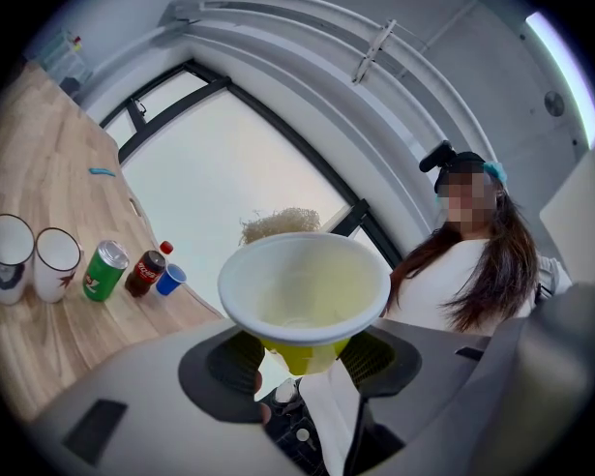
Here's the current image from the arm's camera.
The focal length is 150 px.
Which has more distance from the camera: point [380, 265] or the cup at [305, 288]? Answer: The cup at [305, 288]
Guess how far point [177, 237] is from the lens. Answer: ~0.819 metres
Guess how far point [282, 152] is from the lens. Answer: ~1.013 metres
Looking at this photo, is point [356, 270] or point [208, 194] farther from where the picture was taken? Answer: Point [208, 194]
